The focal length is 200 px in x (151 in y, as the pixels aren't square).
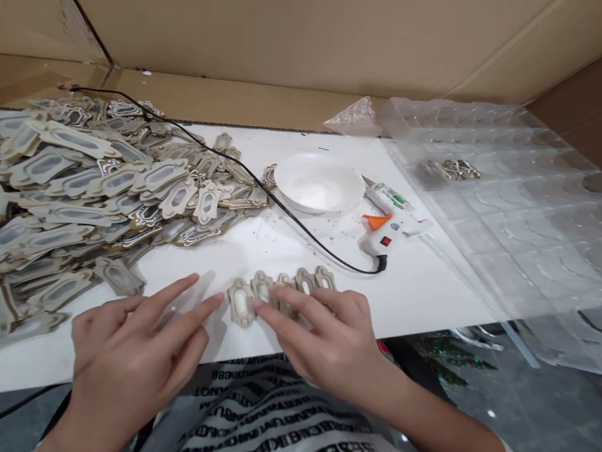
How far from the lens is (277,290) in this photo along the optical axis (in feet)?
0.576

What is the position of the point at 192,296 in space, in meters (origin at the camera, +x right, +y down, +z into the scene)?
(-0.111, 0.097, 0.191)

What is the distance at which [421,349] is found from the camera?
883 millimetres

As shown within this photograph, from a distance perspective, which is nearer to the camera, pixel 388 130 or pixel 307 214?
pixel 307 214

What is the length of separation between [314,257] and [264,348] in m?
0.132

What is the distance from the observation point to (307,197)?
0.265m

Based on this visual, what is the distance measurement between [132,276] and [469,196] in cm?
48.0

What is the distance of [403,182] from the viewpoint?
0.361 metres

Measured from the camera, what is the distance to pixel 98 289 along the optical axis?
0.173m

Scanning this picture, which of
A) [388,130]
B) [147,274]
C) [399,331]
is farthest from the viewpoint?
[388,130]

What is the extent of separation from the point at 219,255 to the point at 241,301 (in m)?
0.068

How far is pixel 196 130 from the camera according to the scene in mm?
295

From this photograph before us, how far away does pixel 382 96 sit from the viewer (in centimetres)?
44.3

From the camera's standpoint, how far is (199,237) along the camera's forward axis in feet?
0.675

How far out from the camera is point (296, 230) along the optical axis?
0.260 m

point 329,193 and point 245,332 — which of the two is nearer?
point 245,332

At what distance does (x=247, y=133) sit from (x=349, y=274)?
32.9cm

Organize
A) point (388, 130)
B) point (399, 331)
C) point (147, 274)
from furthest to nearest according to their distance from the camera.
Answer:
point (388, 130)
point (399, 331)
point (147, 274)

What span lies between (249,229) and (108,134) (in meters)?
0.184

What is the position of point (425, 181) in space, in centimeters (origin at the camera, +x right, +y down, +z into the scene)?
(20.8, -10.1, 36.4)

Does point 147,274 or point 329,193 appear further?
point 329,193

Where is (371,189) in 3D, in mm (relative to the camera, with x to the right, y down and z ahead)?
(100, -71, 301)

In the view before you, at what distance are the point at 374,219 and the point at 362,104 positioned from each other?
287 mm
